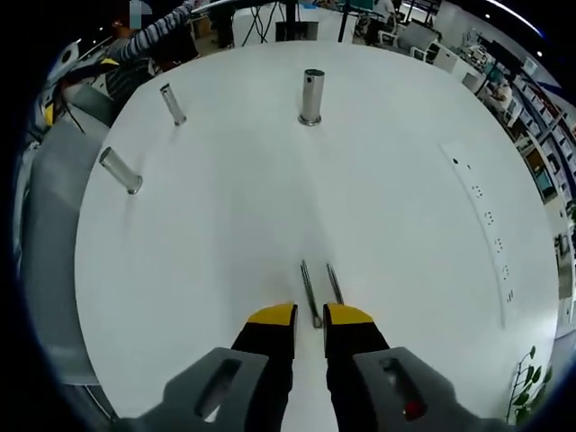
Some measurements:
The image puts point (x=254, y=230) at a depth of 0.148 m.
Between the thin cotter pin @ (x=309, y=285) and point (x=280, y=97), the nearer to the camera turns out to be the thin cotter pin @ (x=309, y=285).
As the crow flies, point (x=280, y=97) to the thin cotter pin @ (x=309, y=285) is 0.231 m.
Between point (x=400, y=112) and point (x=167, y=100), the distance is 0.323 m.
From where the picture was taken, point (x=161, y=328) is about 0.110 m away.
